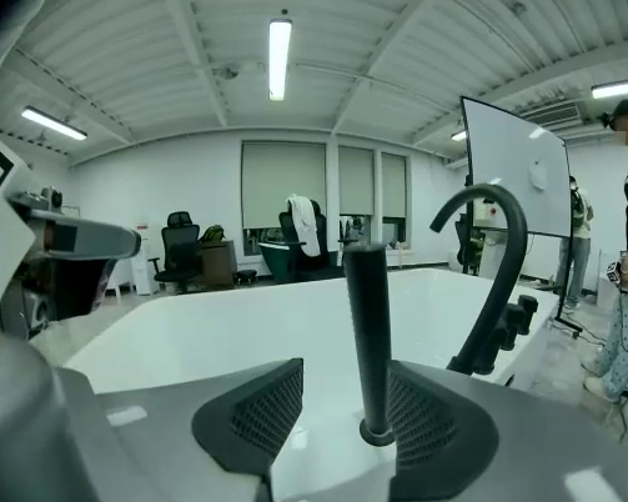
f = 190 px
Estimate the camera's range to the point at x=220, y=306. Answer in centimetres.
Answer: The depth of the point at x=220, y=306 is 76.7 cm.
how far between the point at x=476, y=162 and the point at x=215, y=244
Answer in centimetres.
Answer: distance from the point at x=476, y=162 to the point at x=215, y=244 is roughly 295.8 cm
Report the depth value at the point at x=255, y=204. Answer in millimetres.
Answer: Measured from the camera, the point at x=255, y=204 is 3279 mm away.
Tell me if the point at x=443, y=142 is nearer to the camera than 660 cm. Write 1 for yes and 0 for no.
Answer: 1
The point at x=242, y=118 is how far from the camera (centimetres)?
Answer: The point at x=242, y=118 lies at roughly 288.7 cm from the camera.
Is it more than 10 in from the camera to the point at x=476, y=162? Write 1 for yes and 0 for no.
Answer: 1
